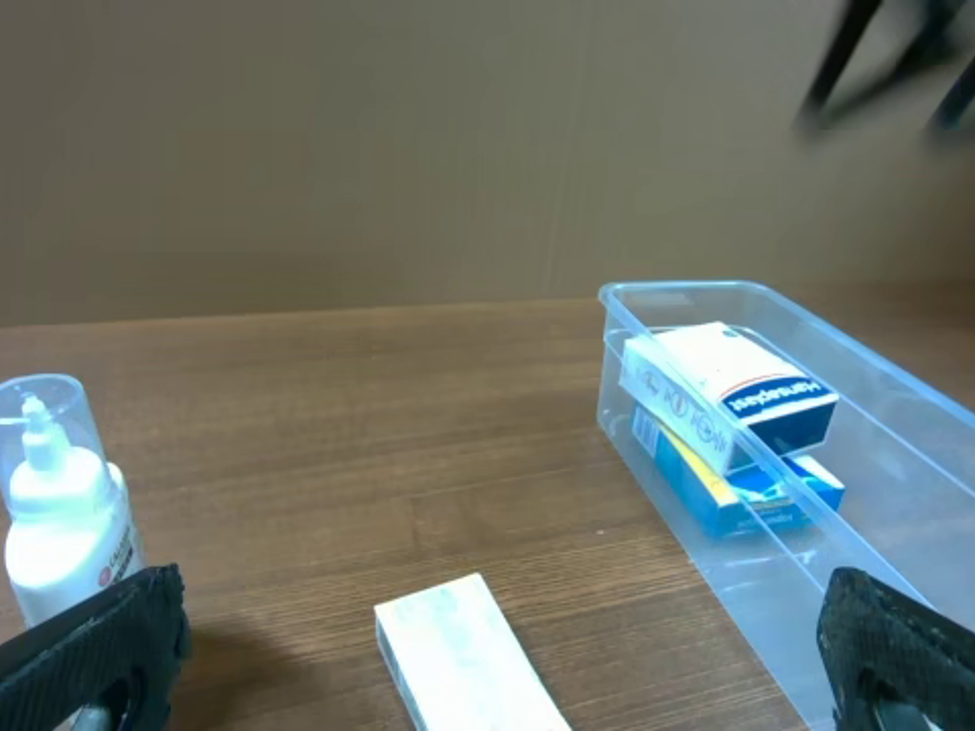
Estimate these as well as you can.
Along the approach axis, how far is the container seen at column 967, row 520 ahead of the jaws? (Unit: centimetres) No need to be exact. Approx. 19 centimetres.
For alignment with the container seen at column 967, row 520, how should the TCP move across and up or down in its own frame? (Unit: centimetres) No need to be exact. Shift 23 centimetres right and 14 centimetres down.
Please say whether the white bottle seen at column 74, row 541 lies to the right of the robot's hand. No.
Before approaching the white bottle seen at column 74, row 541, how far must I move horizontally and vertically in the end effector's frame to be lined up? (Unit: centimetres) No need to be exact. Go 14 centimetres left and 7 centimetres down.
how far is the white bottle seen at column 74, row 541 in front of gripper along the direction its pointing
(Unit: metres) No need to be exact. That'd be 0.09 metres.
